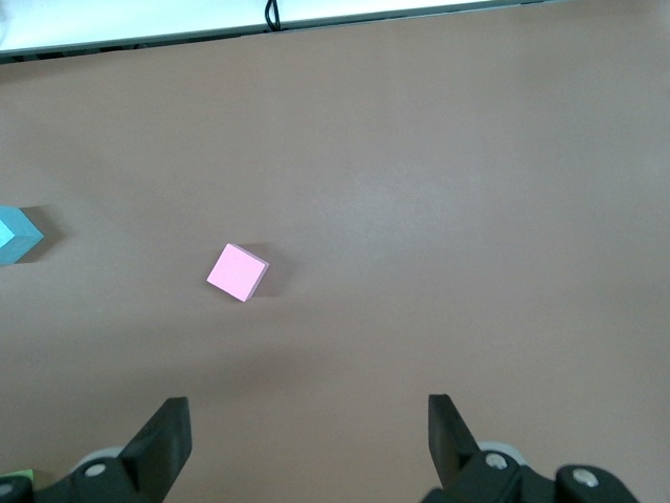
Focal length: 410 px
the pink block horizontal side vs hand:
left
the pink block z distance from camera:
55.6 centimeters
